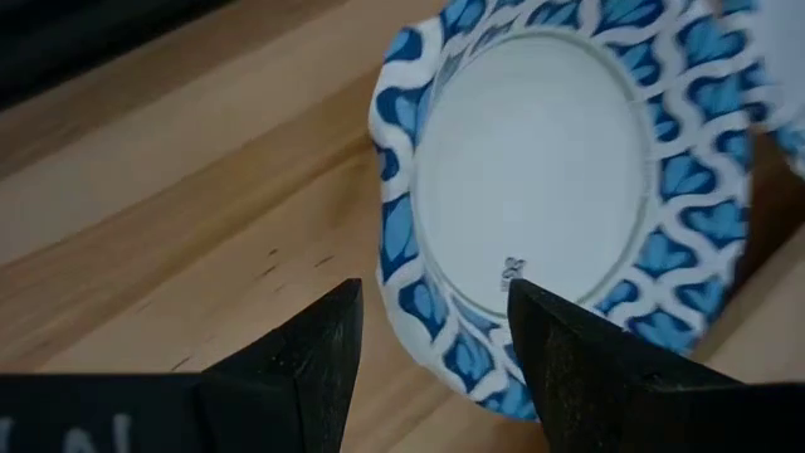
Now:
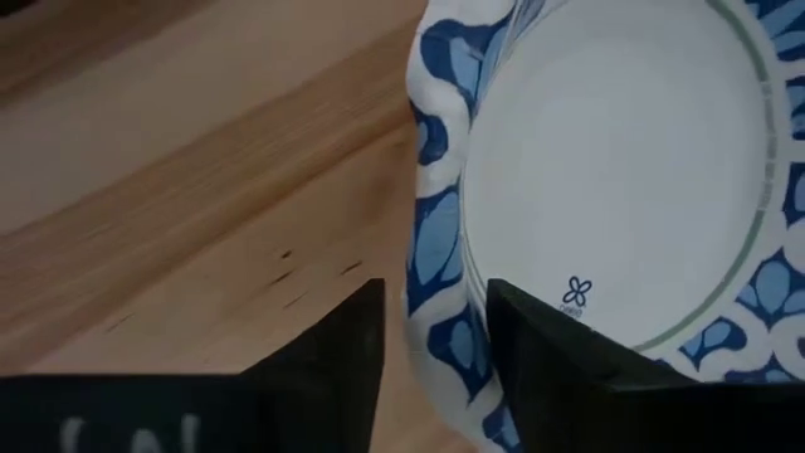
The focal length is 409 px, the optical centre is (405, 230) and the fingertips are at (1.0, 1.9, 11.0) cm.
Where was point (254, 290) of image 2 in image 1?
[249, 280]
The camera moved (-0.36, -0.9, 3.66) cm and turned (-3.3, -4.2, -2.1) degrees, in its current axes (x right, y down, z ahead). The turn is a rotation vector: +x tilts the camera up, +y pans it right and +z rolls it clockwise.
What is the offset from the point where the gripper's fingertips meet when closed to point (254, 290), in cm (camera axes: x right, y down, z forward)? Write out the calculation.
Same point in image 1: (249, 280)
Lens distortion: small
With the camera's turn undone = (249, 280) rotated by (3.3, 4.2, 2.1) degrees = (282, 250)
Disparity in y = 250 - 290 = -40 px
Pixels from centre = 250 - 230 = 20 px
Depth = (focal length × move down - pixels from centre × move ahead) / disparity = (409 × (-0.9) - 20 × 3.66) / (-40) = (-368.1 - 73.2) / (-40) = -441.3 / (-40) = 11.0 cm
Right of the camera = (x - centre x) × depth / focal length = (254 - 405) × 11.0 / 409 = -4.1 cm
Down from the camera = (y - centre y) × depth / focal length = (290 - 230) × 11.0 / 409 = 1.6 cm
From the fingertips = (right, down, depth) - fingertips = (-4.1, 1.6, 11.0) - (1.0, 1.9, 11.0) = (-5.1, -0.3, 0.0) cm
Would the fingertips close on that exact spot? no
